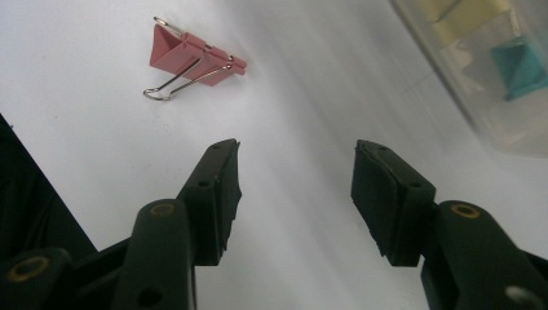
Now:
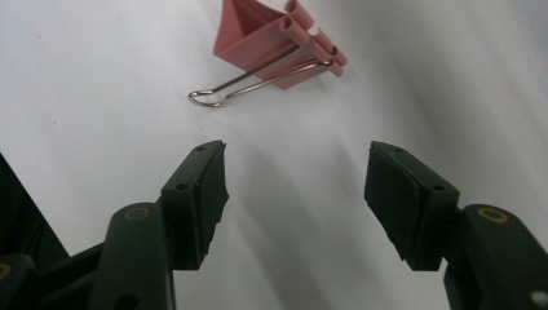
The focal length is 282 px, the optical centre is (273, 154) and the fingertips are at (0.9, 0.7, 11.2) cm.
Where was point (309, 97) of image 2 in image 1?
[229, 91]
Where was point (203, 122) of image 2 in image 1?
[159, 112]
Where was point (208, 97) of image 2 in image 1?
[158, 93]
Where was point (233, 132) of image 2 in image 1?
[183, 120]
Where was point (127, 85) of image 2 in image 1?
[102, 87]
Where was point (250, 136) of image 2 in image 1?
[196, 123]
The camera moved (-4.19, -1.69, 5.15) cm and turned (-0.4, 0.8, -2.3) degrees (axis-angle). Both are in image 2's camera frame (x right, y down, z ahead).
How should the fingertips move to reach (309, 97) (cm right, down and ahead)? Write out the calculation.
In image 1: (229, 91)
Lens distortion: small
Corrected for the turn = (229, 91) rotated by (0.4, -0.8, 2.3) degrees = (228, 87)
Shift in x = 228 - 309 = -81 px
Pixels from centre = 228 - 273 = -45 px
Depth = (focal length · move right - pixels from centre · move ahead) / shift = (282 · (-4.19) - (-45) · 5.15) / (-81) = (-1181.58 - (-231.75)) / (-81) = -949.83 / (-81) = 11.7 cm
Right of the camera = (x - centre x) · depth / focal length = (309 - 273) · 11.7 / 282 = 1.5 cm
Down from the camera = (y - centre y) · depth / focal length = (97 - 154) · 11.7 / 282 = -2.4 cm
Offset = (right, down, depth) - fingertips = (1.5, -2.4, 11.7) - (0.9, 0.7, 11.2) = (0.6, -3.1, 0.5) cm
Would the fingertips close on that exact spot? no
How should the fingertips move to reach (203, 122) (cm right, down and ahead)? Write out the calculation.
In image 1: (159, 112)
Lens distortion: small
Corrected for the turn = (159, 112) rotated by (0.4, -0.8, 2.3) degrees = (156, 105)
Shift in x = 156 - 203 = -47 px
Pixels from centre = 156 - 273 = -117 px
Depth = (focal length · move right - pixels from centre · move ahead) / shift = (282 · (-4.19) - (-117) · 5.15) / (-47) = (-1181.58 - (-602.55)) / (-47) = -579.03 / (-47) = 12.3 cm
Right of the camera = (x - centre x) · depth / focal length = (203 - 273) · 12.3 / 282 = -3.1 cm
Down from the camera = (y - centre y) · depth / focal length = (122 - 154) · 12.3 / 282 = -1.4 cm
Offset = (right, down, depth) - fingertips = (-3.1, -1.4, 12.3) - (0.9, 0.7, 11.2) = (-4.0, -2.1, 1.1) cm
Would the fingertips close on that exact spot? no
